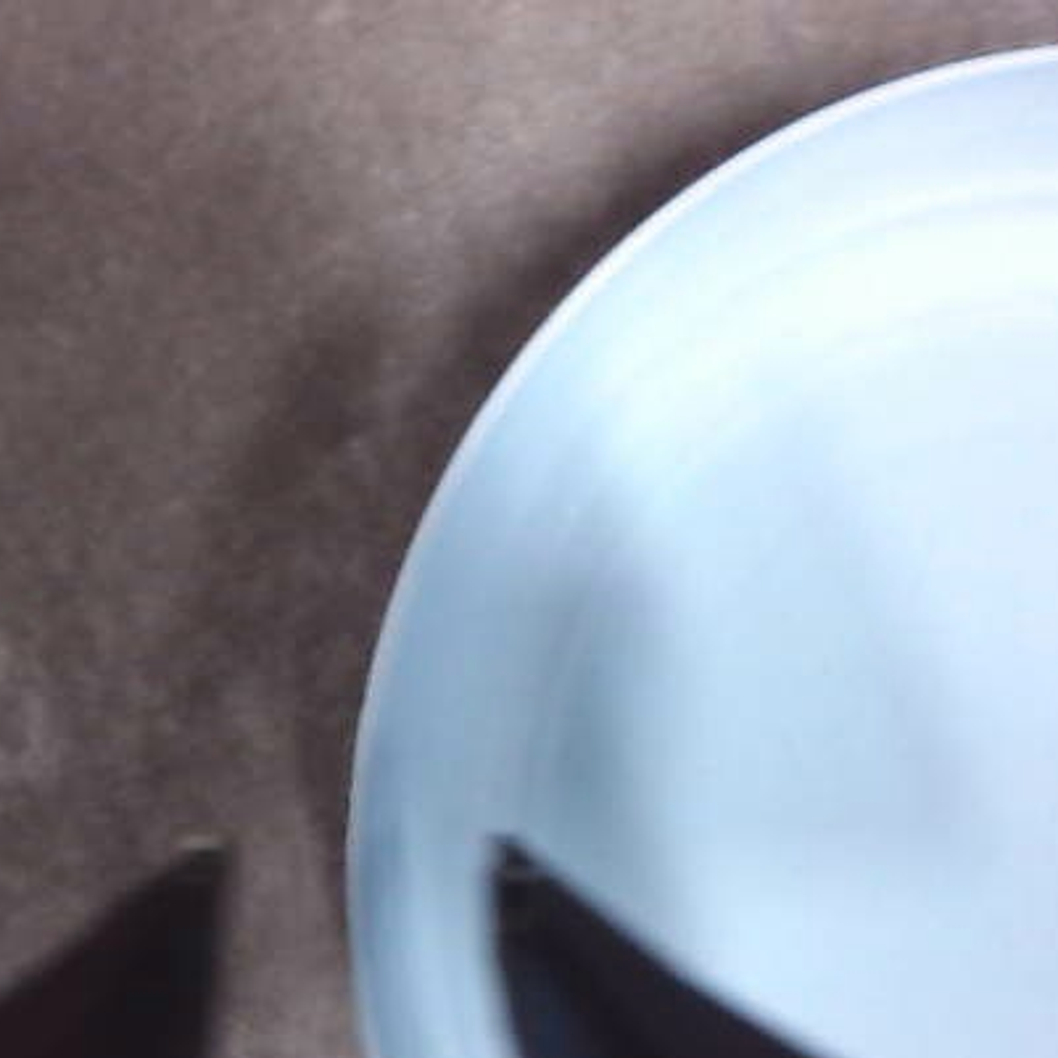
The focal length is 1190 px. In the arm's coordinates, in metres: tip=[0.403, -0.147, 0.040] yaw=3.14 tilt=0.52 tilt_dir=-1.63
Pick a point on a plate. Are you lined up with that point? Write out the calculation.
Plate: at (787, 618)
Where the gripper would land: (355, 874)
Gap right in the image ≈ 0.059 m
Gap up in the image ≈ 0.033 m
Image right, in the arm's axes = (cos(yaw), sin(yaw)) = (cos(3.14), sin(3.14)) = (-1.000, 0.002)
Image up, in the arm's axes = (-sin(yaw), cos(yaw)) = (-0.002, -1.000)
Move = gap right × image right + gap up × image up = 0.059 × (-1.000, 0.002) + 0.033 × (-0.002, -1.000) = (-0.059, -0.033) m
New position = tip + move = (0.403, -0.147) + (-0.059, -0.033) = (0.344, -0.180) m
Distance to move = √((-0.059)² + (-0.033)²) = 0.068 m
Lined up (within 0.02 m)? 0.068 ≥ 0.02, so no
